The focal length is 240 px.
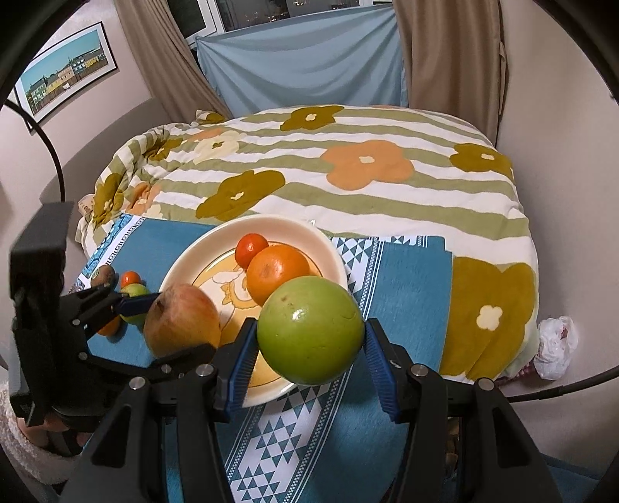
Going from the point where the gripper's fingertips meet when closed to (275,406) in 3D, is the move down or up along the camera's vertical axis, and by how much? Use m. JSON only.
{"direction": "down", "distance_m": 0.082}

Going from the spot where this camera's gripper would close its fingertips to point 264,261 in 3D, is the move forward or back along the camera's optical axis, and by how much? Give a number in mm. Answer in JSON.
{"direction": "forward", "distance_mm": 67}

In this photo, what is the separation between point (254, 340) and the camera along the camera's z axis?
10.2 centimetres

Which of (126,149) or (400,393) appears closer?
(400,393)

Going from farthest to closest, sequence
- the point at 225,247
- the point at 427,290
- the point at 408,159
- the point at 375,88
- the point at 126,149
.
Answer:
the point at 375,88
the point at 126,149
the point at 408,159
the point at 225,247
the point at 427,290

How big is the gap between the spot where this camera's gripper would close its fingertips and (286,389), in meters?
0.056

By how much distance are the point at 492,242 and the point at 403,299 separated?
1.223 ft

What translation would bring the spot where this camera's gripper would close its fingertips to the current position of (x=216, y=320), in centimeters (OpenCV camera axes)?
(-7.7, 0.9, 5.1)

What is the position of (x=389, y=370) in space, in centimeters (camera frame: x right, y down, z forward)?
(2.8, 3.7, 7.6)

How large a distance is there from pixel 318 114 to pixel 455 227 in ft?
2.615

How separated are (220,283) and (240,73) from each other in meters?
1.576

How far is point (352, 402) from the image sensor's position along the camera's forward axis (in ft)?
0.529

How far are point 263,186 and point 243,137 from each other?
0.477 m

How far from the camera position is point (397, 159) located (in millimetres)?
633

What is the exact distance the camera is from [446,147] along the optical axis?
25.20 inches

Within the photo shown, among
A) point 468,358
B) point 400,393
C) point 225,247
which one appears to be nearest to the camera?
point 400,393

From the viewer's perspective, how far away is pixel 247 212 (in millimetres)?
595

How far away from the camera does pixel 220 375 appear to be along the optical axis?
71 millimetres

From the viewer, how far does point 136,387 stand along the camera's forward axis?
0.057 meters

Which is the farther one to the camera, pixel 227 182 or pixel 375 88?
pixel 375 88

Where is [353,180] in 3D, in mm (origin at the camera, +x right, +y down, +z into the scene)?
(120, -234, 618)

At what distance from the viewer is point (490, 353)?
12.18 inches

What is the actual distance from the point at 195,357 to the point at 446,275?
0.225m

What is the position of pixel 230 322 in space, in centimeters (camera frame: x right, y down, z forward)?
(-7.9, 5.7, 22.0)

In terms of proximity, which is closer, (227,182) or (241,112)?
(227,182)

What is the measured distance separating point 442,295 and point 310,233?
0.456 ft

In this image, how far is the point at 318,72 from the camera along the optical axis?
104.7 centimetres
